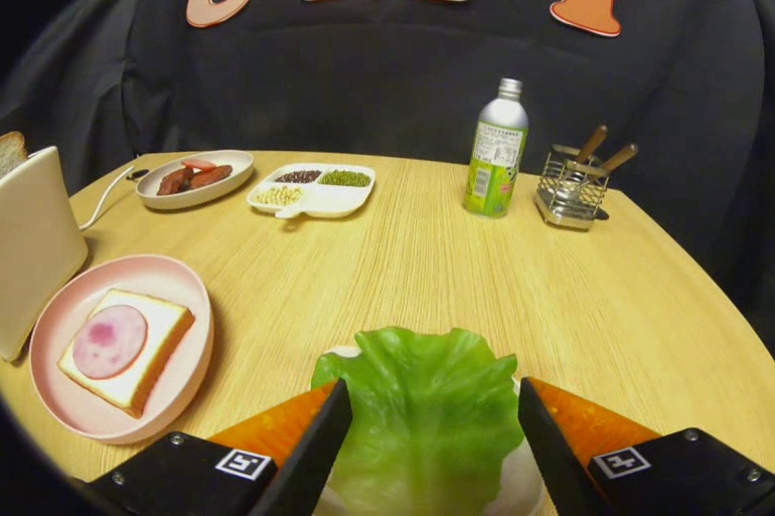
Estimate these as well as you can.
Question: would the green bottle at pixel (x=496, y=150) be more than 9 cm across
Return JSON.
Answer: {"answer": false}

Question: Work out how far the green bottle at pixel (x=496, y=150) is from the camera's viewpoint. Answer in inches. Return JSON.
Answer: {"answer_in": 14.8}

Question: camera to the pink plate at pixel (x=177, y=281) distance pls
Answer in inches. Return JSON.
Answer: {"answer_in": 8.9}

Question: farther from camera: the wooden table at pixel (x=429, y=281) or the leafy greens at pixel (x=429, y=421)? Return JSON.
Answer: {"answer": "wooden table"}

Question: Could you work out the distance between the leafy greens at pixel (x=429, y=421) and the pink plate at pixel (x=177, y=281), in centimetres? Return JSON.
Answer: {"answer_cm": 25.0}

